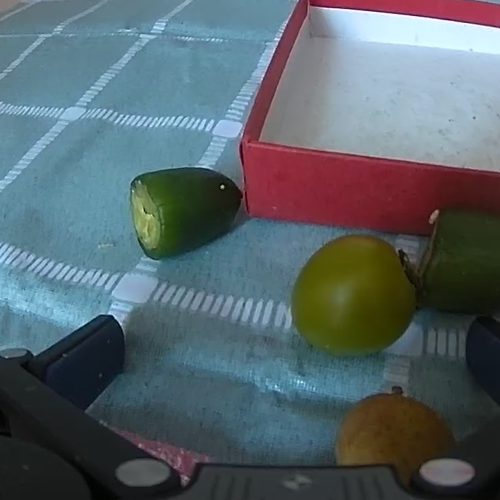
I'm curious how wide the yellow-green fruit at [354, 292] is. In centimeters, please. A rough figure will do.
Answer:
3 cm
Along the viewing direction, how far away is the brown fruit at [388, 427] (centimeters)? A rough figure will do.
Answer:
11 cm
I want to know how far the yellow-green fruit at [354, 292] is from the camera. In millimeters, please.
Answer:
135 mm
